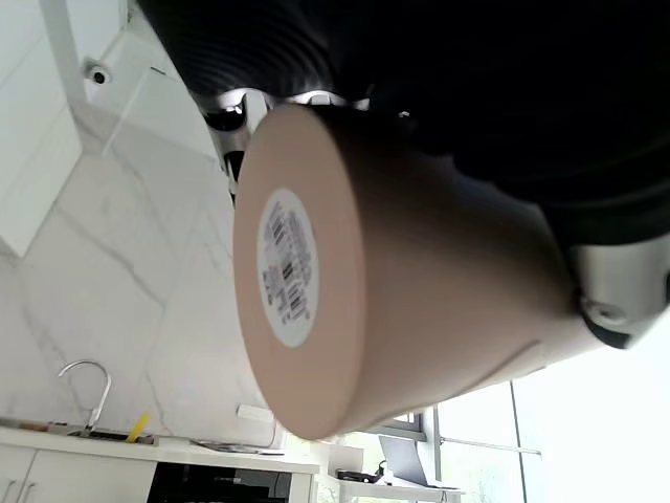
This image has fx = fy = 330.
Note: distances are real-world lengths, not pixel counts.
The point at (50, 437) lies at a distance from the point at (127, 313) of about 41.5 centimeters.
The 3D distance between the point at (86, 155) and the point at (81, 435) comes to 101.4 centimeters.
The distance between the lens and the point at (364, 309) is 6.3 centimeters.
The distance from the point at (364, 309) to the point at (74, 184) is 157.6 centimeters.
